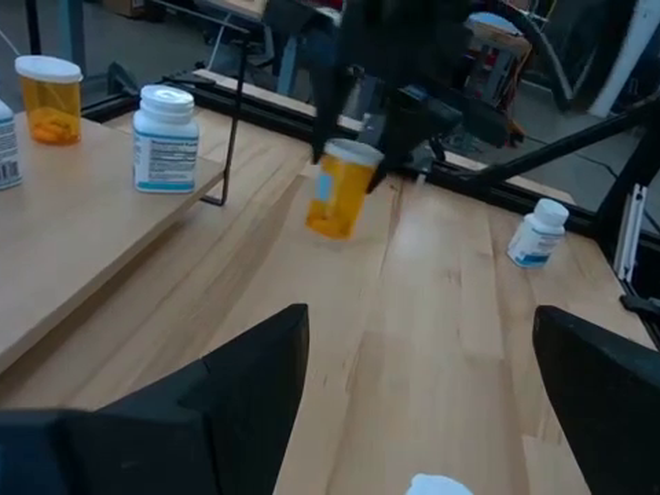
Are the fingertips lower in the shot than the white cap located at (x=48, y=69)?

Yes.

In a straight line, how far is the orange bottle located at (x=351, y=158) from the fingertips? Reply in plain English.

Around 0.235 m to the orange bottle located at (x=351, y=158).

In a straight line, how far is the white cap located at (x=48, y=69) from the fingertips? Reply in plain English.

Around 0.438 m to the white cap located at (x=48, y=69).

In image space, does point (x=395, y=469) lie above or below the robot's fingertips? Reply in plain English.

In the frame, point (x=395, y=469) is below the robot's fingertips.

